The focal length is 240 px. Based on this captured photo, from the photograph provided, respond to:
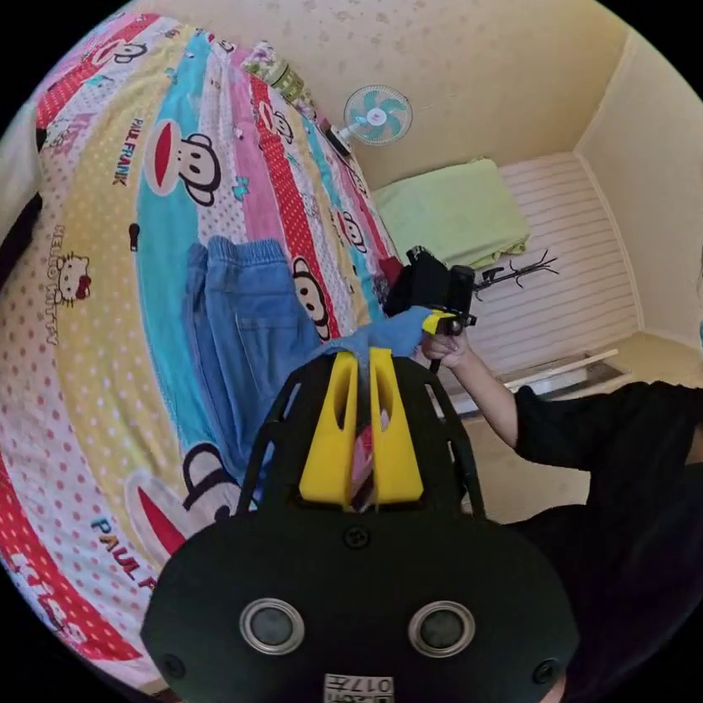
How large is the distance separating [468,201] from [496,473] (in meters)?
2.121

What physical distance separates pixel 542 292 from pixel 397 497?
2766mm

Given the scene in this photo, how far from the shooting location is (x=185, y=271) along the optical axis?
0.255 meters

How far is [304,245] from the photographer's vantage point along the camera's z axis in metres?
0.524

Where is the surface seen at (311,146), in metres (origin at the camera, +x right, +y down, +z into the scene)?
(-0.176, -0.817, 0.728)

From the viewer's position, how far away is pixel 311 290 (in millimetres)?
507

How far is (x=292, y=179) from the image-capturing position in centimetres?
54.5

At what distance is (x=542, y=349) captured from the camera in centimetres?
201.8

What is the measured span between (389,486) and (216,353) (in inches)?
10.60

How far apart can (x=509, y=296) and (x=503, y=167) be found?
4.802ft

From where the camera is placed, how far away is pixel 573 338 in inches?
73.72

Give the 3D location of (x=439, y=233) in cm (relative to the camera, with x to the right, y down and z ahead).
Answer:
(74.4, -102.2, 179.5)

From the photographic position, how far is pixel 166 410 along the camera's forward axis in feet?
0.658

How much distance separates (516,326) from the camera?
2.061 m

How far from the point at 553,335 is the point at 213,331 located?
113.72 inches

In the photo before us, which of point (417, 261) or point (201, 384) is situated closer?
point (201, 384)

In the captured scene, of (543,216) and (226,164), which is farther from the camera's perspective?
(543,216)

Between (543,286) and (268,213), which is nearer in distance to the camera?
(268,213)

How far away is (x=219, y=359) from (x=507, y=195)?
8.177ft

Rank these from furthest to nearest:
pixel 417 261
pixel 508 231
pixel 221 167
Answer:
pixel 508 231 → pixel 417 261 → pixel 221 167

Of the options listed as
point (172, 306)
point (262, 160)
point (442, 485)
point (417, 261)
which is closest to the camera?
point (442, 485)

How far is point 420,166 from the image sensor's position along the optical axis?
1667mm

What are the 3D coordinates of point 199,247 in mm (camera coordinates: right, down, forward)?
(-217, -146, 276)
